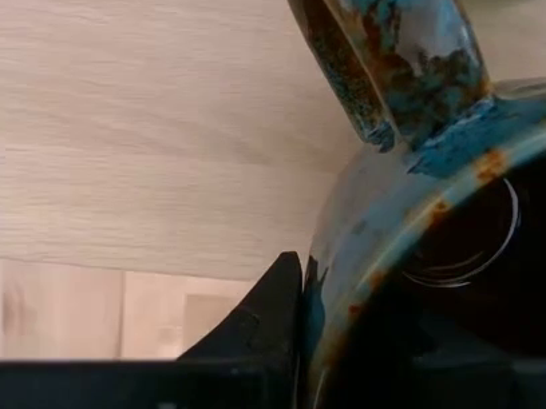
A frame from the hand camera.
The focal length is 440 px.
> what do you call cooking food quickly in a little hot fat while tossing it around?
sautéing
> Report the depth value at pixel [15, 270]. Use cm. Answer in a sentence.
That's 33.0 centimetres.
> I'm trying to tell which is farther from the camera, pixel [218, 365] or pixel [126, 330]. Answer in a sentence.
Pixel [126, 330], it's more distant.
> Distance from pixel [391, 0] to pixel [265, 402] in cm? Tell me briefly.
approx 5.6 centimetres
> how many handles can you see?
there's just one handle.
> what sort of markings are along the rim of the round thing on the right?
rusty brown patches
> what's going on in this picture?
a glazed blue and brown mug is seen close up from above over a pale wooden surface, with dark gripper parts at the bottom.
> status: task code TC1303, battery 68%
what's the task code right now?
TC1303
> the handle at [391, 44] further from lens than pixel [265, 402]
yes
